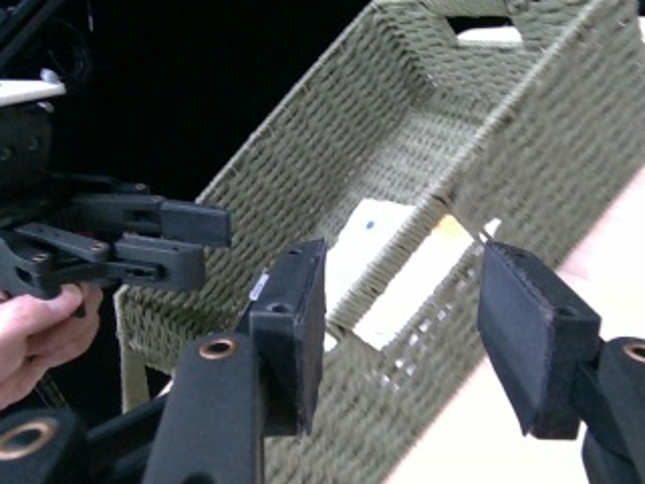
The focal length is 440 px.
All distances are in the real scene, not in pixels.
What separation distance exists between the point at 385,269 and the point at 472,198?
0.06m

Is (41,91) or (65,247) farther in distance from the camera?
(41,91)

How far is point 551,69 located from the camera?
217 mm

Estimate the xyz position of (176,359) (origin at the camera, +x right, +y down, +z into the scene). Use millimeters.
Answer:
(-126, 103, 393)

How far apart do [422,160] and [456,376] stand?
229 mm

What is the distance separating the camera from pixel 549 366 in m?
0.07

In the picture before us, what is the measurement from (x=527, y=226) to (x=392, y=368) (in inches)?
4.49

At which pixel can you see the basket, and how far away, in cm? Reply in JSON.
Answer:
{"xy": [496, 130], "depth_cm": 21.7}

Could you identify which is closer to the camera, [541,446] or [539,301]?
[539,301]

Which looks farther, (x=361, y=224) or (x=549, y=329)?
(x=361, y=224)

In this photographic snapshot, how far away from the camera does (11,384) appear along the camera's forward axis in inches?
10.62

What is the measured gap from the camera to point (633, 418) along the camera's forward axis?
0.05 metres

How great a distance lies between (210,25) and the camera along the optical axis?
91.6cm

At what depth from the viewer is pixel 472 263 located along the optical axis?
0.793ft

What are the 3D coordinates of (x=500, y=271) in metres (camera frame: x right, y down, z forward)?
(0.037, 0.006, 0.087)

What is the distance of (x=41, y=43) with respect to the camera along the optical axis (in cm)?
81.2

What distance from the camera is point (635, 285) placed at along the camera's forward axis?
0.24 metres

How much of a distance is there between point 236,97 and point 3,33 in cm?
40.4
